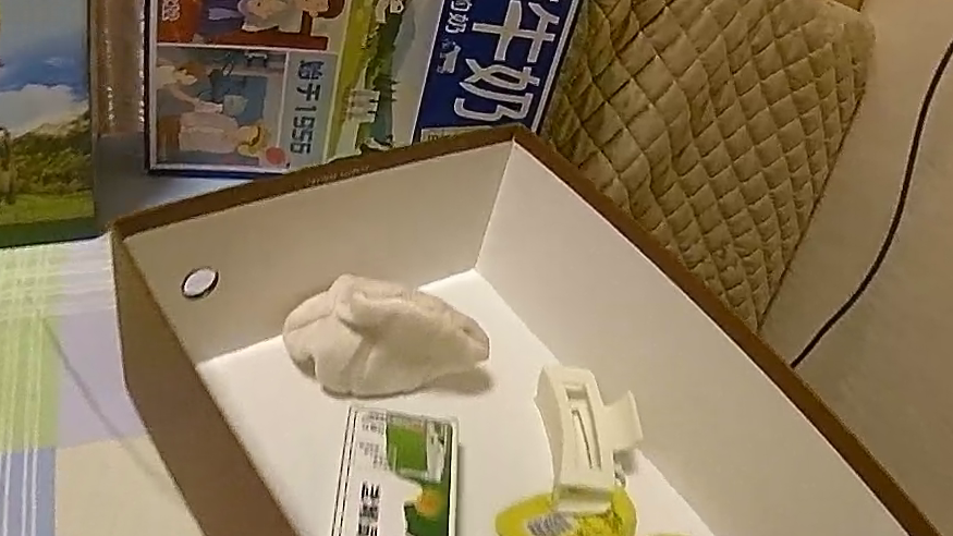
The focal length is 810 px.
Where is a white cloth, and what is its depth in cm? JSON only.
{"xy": [364, 335], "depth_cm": 41.0}
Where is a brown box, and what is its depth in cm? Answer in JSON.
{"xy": [490, 221], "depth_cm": 49.5}
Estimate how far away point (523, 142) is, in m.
0.447
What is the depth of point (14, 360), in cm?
41.7
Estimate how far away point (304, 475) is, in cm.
40.3
